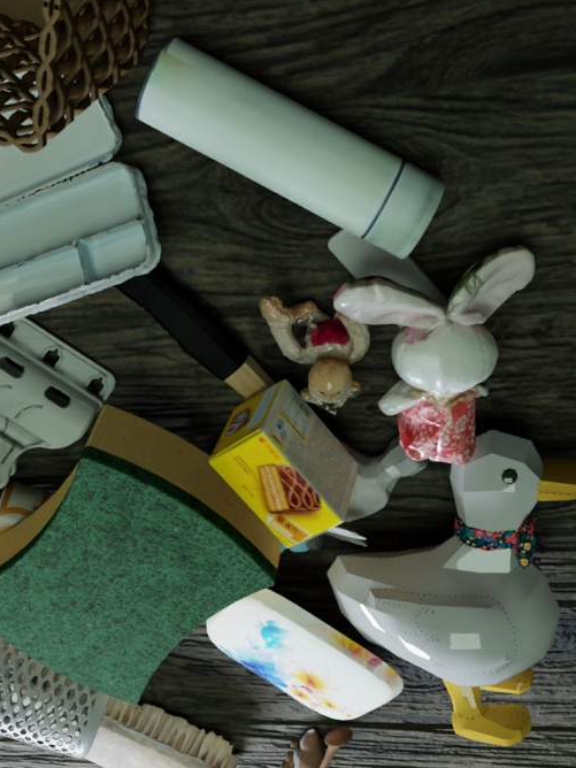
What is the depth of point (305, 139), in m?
0.745
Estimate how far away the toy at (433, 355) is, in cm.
82.6
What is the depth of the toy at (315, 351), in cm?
85.2
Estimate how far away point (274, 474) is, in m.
0.840
